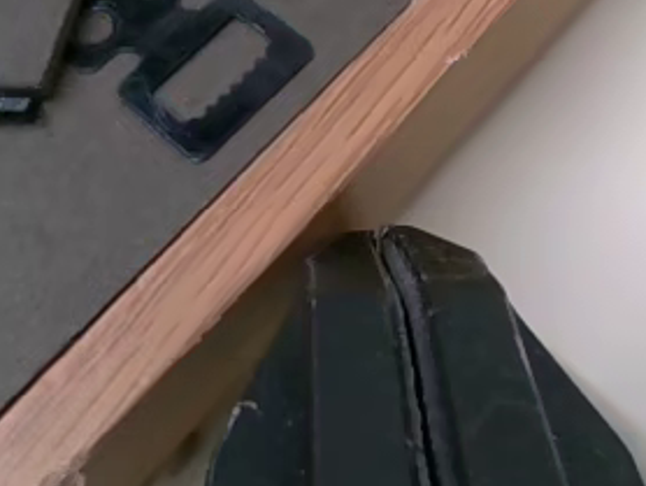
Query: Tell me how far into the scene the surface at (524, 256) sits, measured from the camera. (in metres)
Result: Close to 0.111 m.
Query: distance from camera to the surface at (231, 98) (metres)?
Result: Maybe 0.094 m.
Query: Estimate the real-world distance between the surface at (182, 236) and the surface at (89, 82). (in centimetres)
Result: Straight line: 2.2 cm.
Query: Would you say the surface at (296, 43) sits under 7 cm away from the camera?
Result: no
